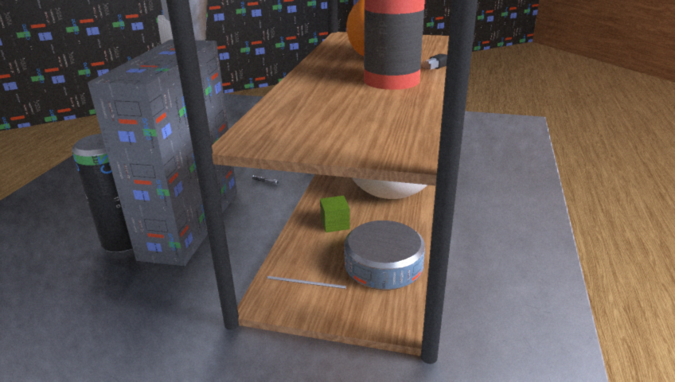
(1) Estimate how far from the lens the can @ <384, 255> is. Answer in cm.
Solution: 51.6cm
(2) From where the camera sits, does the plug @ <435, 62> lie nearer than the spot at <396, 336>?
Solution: no
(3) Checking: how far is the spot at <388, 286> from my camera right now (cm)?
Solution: 51.4cm
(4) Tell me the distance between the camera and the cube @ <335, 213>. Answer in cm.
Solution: 60.3cm
